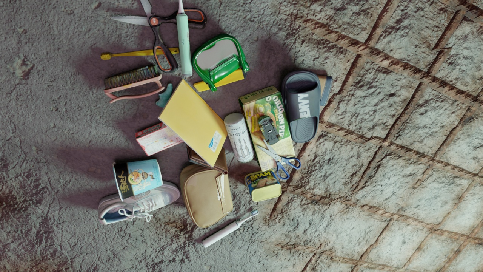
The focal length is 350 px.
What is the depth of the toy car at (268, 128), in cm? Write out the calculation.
Edges: (263, 115), (274, 143)
Real size across the view ≈ 8.4 cm
Size in pixels = √((274 - 263)² + (143 - 115)²) = 30 px
Depth = focal length · real size / size in pixels = 350 · 8.4 / 30 = 98.0 cm
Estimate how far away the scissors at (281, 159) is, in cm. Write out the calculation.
Edges: (257, 145), (287, 179)
Real size across the view ≈ 13.6 cm
Size in pixels = √((287 - 257)² + (179 - 145)²) = 45 px
Depth = focal length · real size / size in pixels = 350 · 13.6 / 45 = 105.8 cm
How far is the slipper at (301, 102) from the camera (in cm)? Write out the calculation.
Edges: (301, 70), (301, 142)
Real size across the view ≈ 20.5 cm
Size in pixels = 142 - 70 = 72 px
Depth = focal length · real size / size in pixels = 350 · 20.5 / 72 = 99.7 cm
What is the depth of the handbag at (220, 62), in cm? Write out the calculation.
Edges: (194, 86), (247, 63)
Real size across the view ≈ 14.8 cm
Size in pixels = √((247 - 194)² + (86 - 63)²) = 58 px
Depth = focal length · real size / size in pixels = 350 · 14.8 / 58 = 89.3 cm
